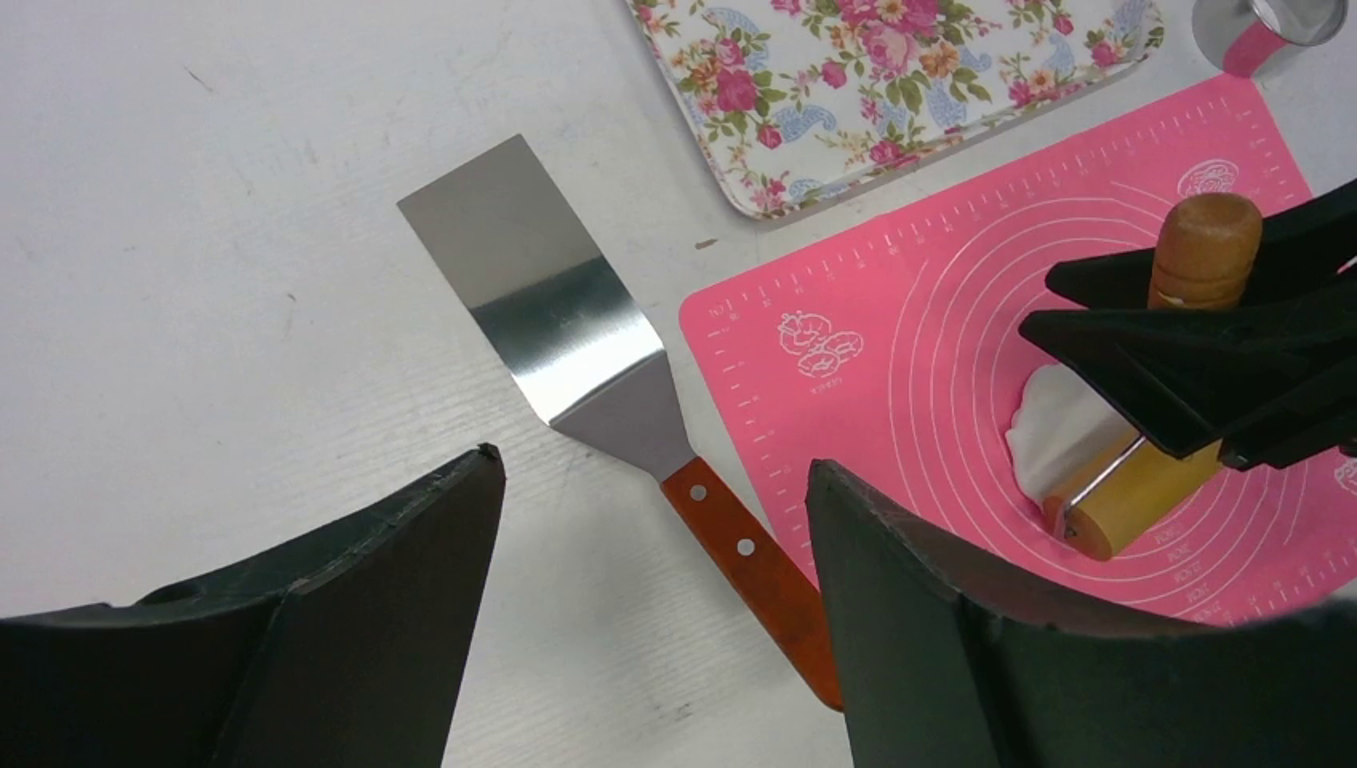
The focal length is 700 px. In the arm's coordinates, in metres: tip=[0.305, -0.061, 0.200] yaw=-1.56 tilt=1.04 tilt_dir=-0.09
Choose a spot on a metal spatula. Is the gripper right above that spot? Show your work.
Metal spatula: at (501, 232)
Where the gripper would land: (599, 483)
Offset right in the image ≈ -0.052 m
Offset up in the image ≈ 0.123 m
Image right, in the arm's axes = (cos(yaw), sin(yaw)) = (cos(-1.56), sin(-1.56)) = (0.011, -1.000)
Image up, in the arm's axes = (-sin(yaw), cos(yaw)) = (1.000, 0.011)
Move = offset right × image right + offset up × image up = -0.052 × (0.011, -1.000) + 0.123 × (1.000, 0.011) = (0.122, 0.053) m
Goal = tip + move = (0.305, -0.061) + (0.122, 0.053) = (0.427, -0.008) m
Length of the move = √(0.122² + 0.053²) = 0.133 m
Lined up (within 0.02 m)? 0.133 ≥ 0.02, so no
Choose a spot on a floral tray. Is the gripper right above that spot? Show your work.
Floral tray: at (826, 88)
Where the gripper would land: (599, 483)
Offset right in the image ≈ 0.117 m
Offset up in the image ≈ 0.215 m
Image right, in the arm's axes = (cos(yaw), sin(yaw)) = (cos(-1.56), sin(-1.56)) = (0.011, -1.000)
Image up, in the arm's axes = (-sin(yaw), cos(yaw)) = (1.000, 0.011)
Move = offset right × image right + offset up × image up = 0.117 × (0.011, -1.000) + 0.215 × (1.000, 0.011) = (0.216, -0.115) m
Goal = tip + move = (0.305, -0.061) + (0.216, -0.115) = (0.521, -0.176) m
Length of the move = √(0.216² + (-0.115)²) = 0.245 m
Lined up (within 0.02 m)? 0.245 ≥ 0.02, so no
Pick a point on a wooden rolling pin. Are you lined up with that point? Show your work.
Wooden rolling pin: at (1133, 484)
Where the gripper would land: (599, 483)
Offset right in the image ≈ 0.248 m
Offset up in the image ≈ 0.001 m
Image right, in the arm's axes = (cos(yaw), sin(yaw)) = (cos(-1.56), sin(-1.56)) = (0.011, -1.000)
Image up, in the arm's axes = (-sin(yaw), cos(yaw)) = (1.000, 0.011)
Move = offset right × image right + offset up × image up = 0.248 × (0.011, -1.000) + 0.001 × (1.000, 0.011) = (0.004, -0.248) m
Goal = tip + move = (0.305, -0.061) + (0.004, -0.248) = (0.309, -0.309) m
Length of the move = √(0.004² + (-0.248)²) = 0.248 m
Lined up (within 0.02 m)? 0.248 ≥ 0.02, so no
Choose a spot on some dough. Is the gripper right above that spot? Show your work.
Dough: at (1066, 423)
Where the gripper would land: (599, 483)
Offset right in the image ≈ 0.248 m
Offset up in the image ≈ 0.034 m
Image right, in the arm's axes = (cos(yaw), sin(yaw)) = (cos(-1.56), sin(-1.56)) = (0.011, -1.000)
Image up, in the arm's axes = (-sin(yaw), cos(yaw)) = (1.000, 0.011)
Move = offset right × image right + offset up × image up = 0.248 × (0.011, -1.000) + 0.034 × (1.000, 0.011) = (0.037, -0.248) m
Goal = tip + move = (0.305, -0.061) + (0.037, -0.248) = (0.342, -0.309) m
Length of the move = √(0.037² + (-0.248)²) = 0.251 m
Lined up (within 0.02 m)? 0.251 ≥ 0.02, so no
